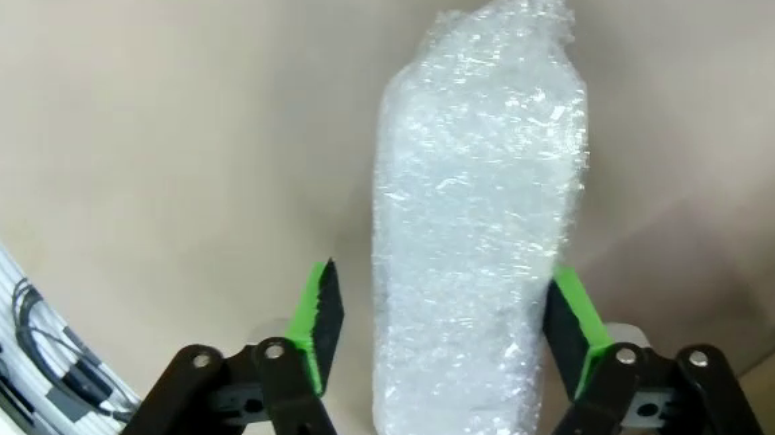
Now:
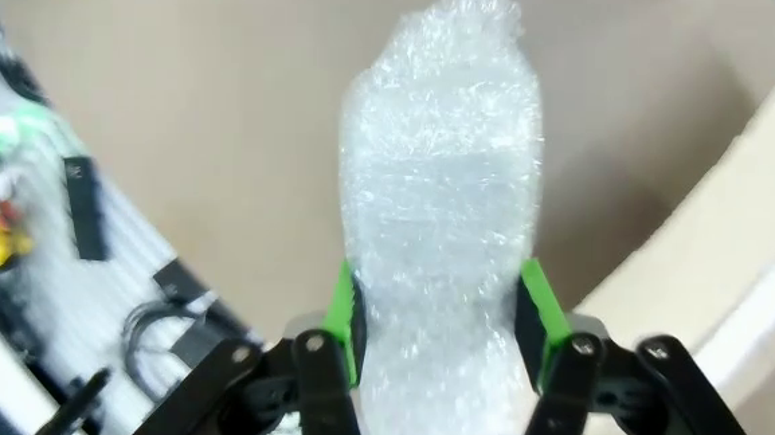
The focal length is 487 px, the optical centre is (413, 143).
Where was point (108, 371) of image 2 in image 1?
[0, 343]
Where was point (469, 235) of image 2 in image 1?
moved
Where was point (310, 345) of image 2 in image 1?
on the gripper
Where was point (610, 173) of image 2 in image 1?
[695, 257]
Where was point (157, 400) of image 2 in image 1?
[60, 377]
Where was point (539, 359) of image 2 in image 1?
on the gripper
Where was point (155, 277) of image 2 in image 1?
hidden
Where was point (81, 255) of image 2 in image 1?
out of view
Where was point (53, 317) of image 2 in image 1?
out of view
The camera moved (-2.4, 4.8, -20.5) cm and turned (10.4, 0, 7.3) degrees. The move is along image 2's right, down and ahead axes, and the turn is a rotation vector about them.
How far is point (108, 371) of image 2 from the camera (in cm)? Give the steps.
In image 1: (0, 343)
Lens distortion: too large to triangulate
Estimated depth ≈ 52.9 cm
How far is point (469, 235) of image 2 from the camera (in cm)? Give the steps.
In image 1: it moved, so can't triangulate
Estimated depth ≈ 12.2 cm
